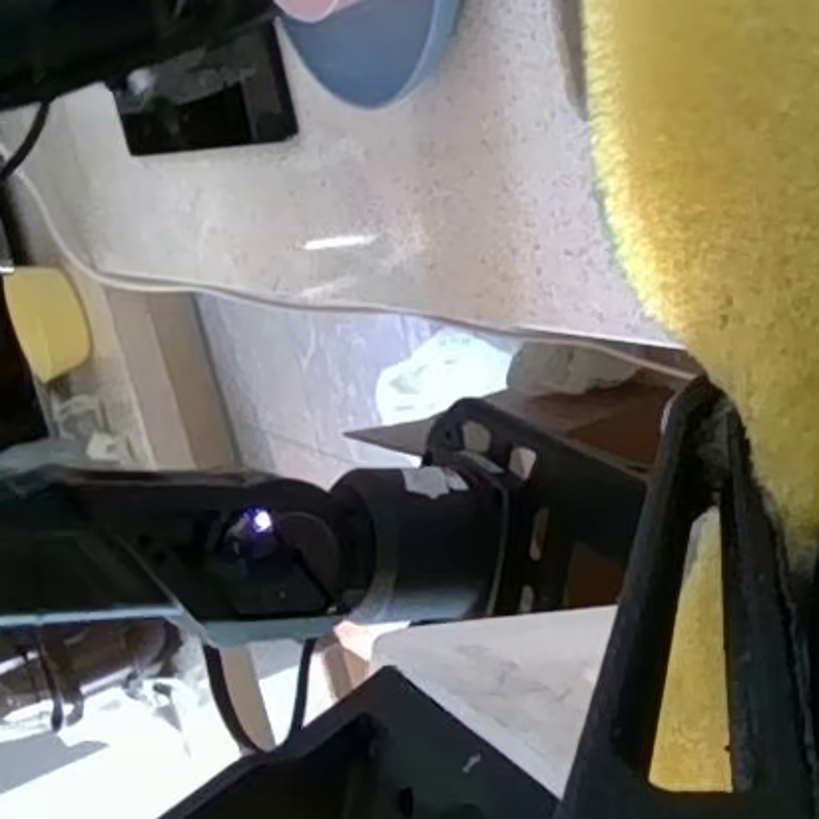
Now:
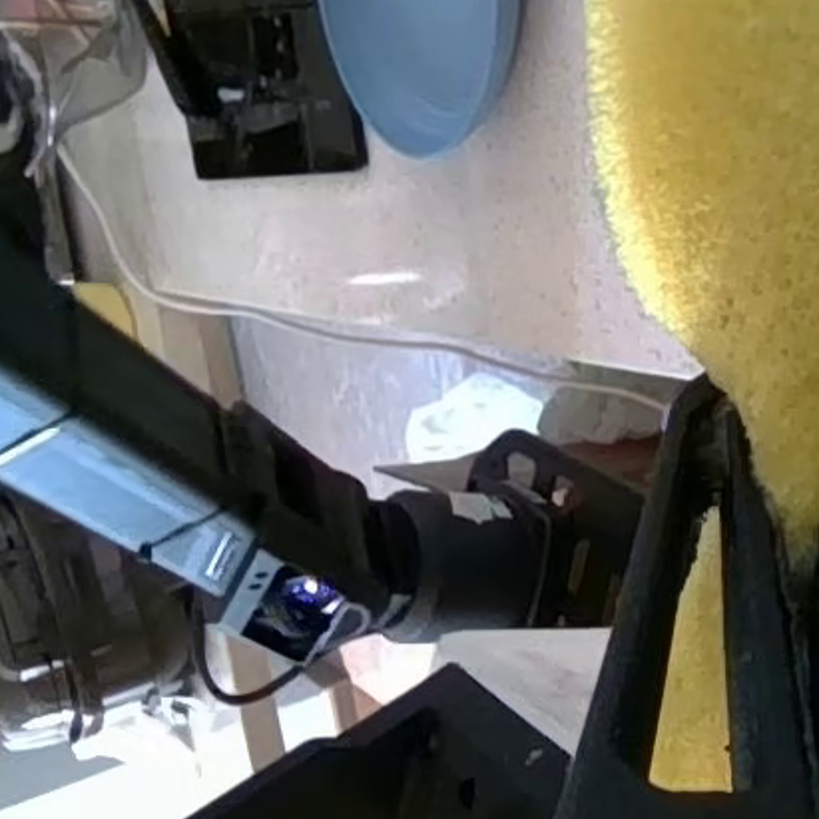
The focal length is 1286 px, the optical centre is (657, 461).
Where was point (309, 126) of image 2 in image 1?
[249, 90]
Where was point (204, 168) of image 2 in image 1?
[136, 144]
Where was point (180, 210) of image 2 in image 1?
[116, 188]
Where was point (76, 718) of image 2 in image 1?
[56, 707]
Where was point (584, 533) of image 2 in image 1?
[544, 500]
